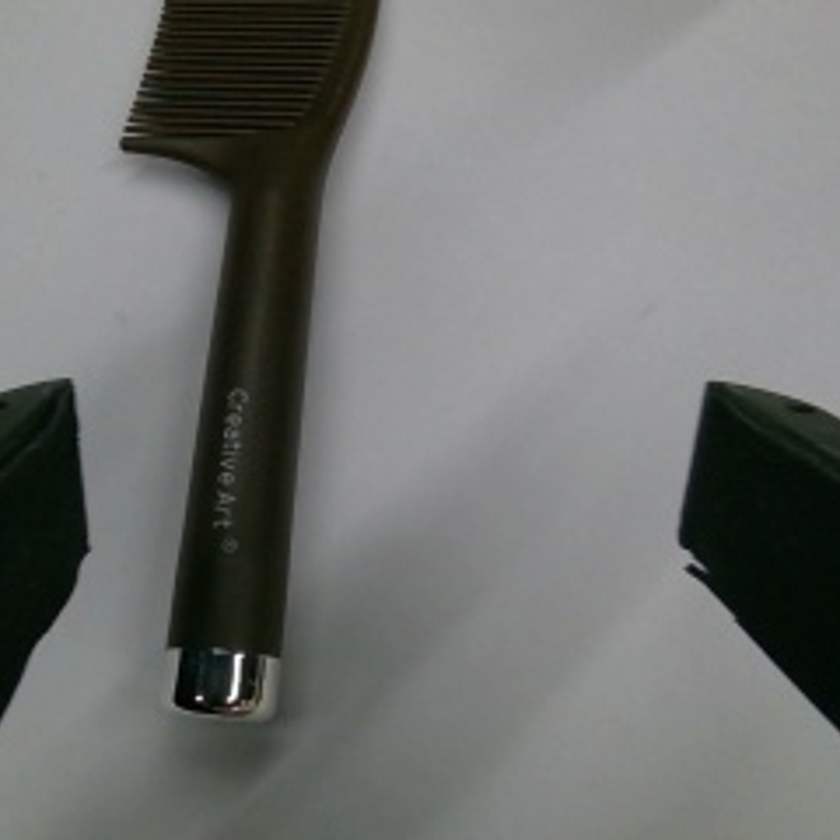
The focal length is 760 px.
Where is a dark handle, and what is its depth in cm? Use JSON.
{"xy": [239, 498], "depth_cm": 12.7}
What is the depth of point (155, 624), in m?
0.138
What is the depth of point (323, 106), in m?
0.162
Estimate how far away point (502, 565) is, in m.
0.144
